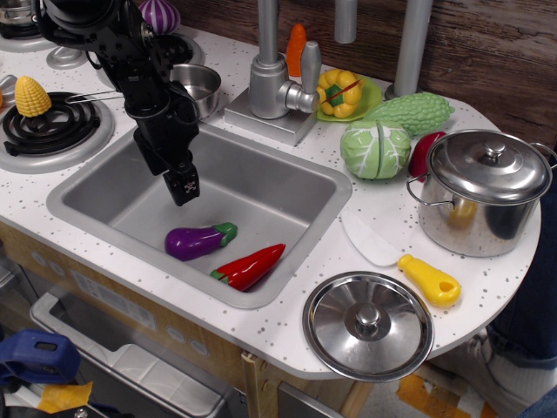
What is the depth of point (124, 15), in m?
0.38
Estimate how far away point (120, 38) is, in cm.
37.1
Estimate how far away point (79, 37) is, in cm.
35.9
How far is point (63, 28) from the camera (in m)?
0.34
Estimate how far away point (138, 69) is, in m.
0.44
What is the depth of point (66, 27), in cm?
33.8
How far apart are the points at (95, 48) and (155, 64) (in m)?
0.05
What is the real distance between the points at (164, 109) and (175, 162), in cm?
4.8
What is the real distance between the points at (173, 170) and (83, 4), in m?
0.20
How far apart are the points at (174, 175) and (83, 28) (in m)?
0.17
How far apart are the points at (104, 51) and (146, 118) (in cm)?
7.5
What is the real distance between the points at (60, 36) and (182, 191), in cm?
19.5
